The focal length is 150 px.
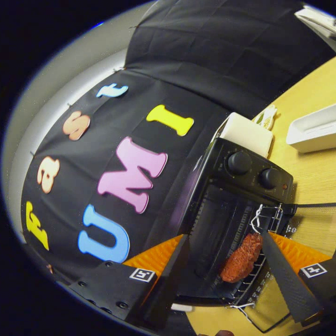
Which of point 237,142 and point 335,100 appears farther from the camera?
point 237,142

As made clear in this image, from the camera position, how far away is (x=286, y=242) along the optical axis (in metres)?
0.084

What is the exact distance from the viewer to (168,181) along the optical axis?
798 millimetres

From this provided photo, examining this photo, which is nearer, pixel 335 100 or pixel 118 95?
pixel 335 100

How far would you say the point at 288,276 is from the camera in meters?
0.046

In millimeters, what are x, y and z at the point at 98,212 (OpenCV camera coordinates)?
(-395, 254, 725)

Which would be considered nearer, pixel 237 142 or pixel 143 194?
pixel 237 142

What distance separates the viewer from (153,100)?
3.373 ft

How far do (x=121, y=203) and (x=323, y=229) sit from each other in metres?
0.795

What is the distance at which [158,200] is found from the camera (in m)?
0.760

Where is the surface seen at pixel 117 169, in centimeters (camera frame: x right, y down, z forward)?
(-28.8, 0.4, 82.3)

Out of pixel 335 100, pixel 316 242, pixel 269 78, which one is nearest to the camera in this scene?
pixel 316 242

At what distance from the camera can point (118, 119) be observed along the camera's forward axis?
958mm

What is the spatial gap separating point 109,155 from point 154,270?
85.7cm

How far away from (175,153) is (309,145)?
0.704m

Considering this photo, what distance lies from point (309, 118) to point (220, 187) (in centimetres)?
24.1

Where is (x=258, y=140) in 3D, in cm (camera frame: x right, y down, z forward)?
(24.2, -9.1, 36.1)

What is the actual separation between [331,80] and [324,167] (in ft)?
1.029

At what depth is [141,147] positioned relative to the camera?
0.874 meters

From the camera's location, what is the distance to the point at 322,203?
0.134 metres

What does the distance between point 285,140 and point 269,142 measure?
4.9 centimetres

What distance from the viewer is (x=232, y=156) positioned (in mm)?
197

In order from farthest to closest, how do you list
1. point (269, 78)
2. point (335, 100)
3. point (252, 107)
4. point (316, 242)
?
point (252, 107), point (269, 78), point (335, 100), point (316, 242)
